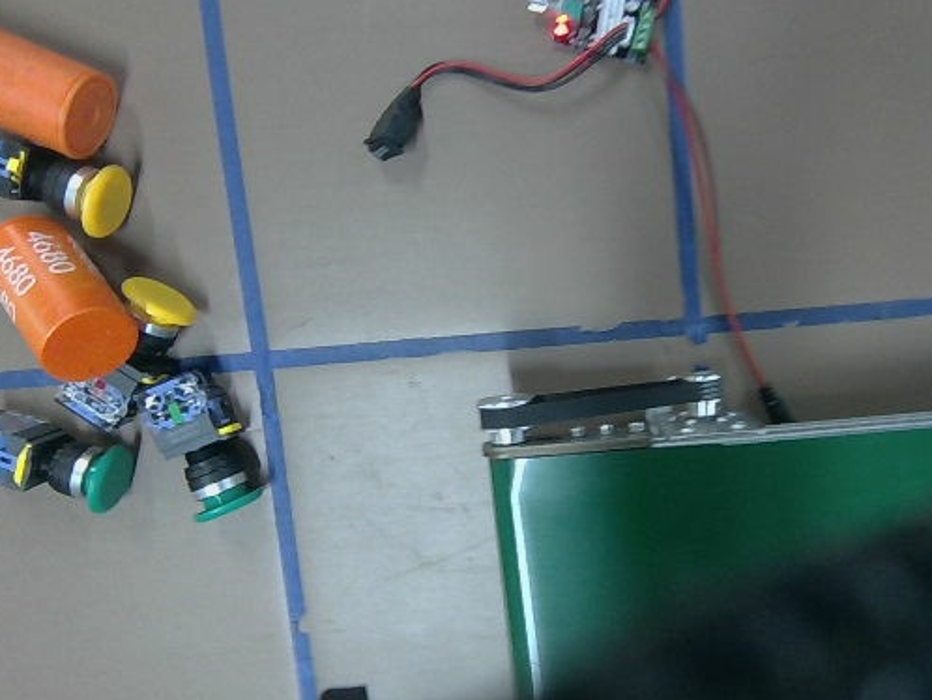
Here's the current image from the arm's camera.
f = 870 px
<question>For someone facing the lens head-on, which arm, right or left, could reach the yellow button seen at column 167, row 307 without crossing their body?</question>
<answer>Right</answer>
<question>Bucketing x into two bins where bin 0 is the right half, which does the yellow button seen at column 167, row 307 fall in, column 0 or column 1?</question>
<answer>Column 1</answer>
